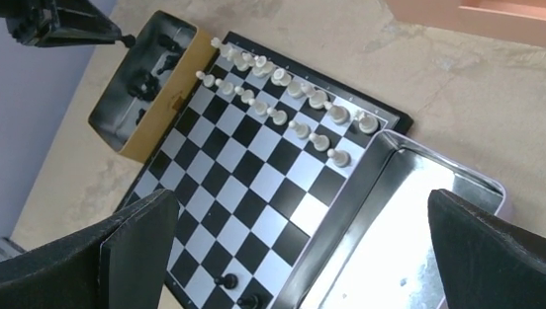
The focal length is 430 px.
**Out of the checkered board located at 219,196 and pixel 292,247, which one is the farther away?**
the checkered board located at 219,196

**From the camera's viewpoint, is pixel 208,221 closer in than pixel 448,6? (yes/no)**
no

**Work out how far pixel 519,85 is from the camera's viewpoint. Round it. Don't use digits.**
thirty-four centimetres

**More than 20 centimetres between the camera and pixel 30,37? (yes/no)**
yes

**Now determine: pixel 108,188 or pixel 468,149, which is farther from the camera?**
pixel 108,188

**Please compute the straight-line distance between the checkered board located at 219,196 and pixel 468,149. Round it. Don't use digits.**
twenty-six centimetres

